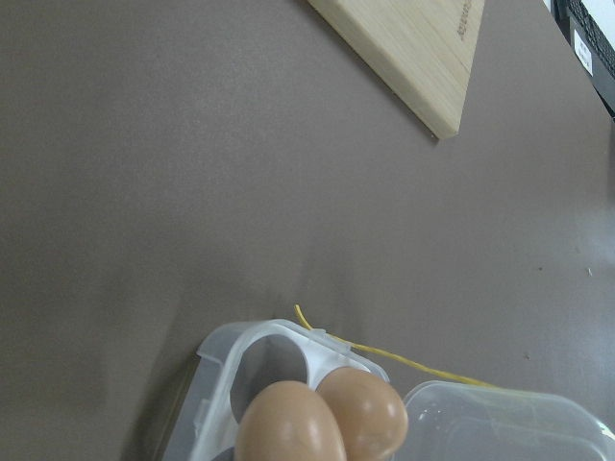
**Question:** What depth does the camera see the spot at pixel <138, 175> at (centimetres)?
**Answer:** 19.6 cm.

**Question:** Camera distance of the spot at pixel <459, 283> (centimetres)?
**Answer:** 35.5 cm.

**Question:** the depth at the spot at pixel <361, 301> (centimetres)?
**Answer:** 27.9 cm.

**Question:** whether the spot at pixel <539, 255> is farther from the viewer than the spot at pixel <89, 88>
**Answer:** Yes.

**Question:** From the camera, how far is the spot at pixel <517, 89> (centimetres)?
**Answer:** 47.3 cm.

